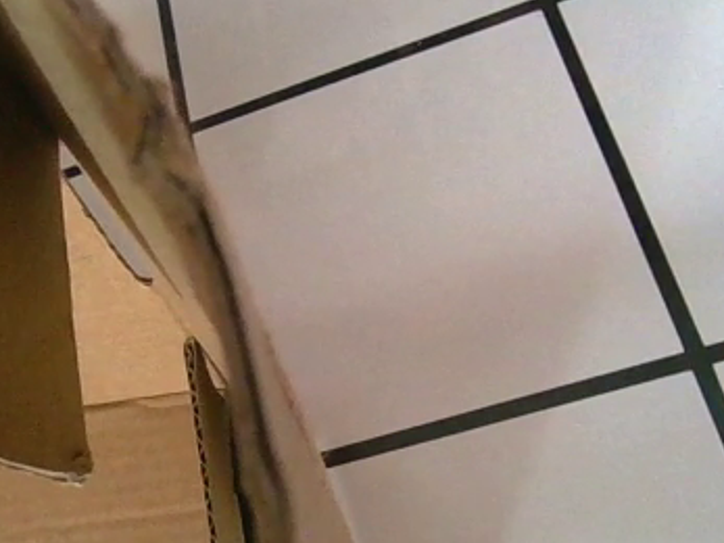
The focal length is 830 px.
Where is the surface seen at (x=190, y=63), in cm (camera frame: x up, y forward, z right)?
(5.9, 23.7, -4.9)

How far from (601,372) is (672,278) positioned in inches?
1.01

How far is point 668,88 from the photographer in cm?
20.0

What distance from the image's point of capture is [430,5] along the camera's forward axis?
227mm

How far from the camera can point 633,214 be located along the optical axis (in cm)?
18.9

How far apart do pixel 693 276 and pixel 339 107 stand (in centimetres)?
9.6

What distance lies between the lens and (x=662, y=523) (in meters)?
0.159

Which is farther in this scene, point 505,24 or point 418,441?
point 505,24

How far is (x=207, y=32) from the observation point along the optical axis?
241 mm

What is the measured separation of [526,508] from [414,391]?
0.113 ft

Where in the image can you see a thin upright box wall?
(155,176)

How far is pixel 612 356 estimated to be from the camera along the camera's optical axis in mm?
176

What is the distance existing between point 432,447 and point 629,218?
0.220ft

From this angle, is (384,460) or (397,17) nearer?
(384,460)

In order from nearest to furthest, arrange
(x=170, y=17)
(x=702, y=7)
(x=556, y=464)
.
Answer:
(x=556, y=464) < (x=702, y=7) < (x=170, y=17)

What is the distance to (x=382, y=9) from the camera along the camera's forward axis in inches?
9.04

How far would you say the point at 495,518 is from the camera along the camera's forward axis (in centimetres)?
16.6

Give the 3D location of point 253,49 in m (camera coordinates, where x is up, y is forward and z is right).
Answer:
(0.061, 0.234, -0.031)
